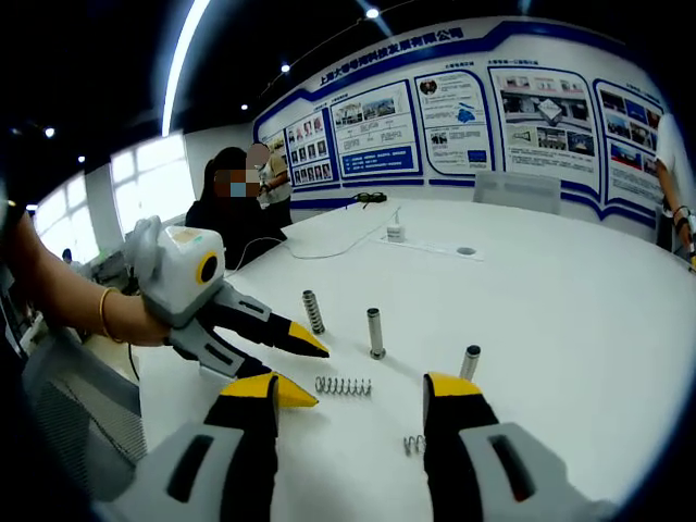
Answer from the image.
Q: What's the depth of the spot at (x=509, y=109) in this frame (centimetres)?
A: 121.5 centimetres.
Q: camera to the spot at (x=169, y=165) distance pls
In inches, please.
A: 116.1 inches.
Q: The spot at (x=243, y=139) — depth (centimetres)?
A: 389.2 centimetres.
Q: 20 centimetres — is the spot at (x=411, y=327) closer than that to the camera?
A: Nope.
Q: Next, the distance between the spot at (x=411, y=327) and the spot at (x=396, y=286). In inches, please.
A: 4.0 inches.
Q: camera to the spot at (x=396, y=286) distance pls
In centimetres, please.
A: 35.2 centimetres.
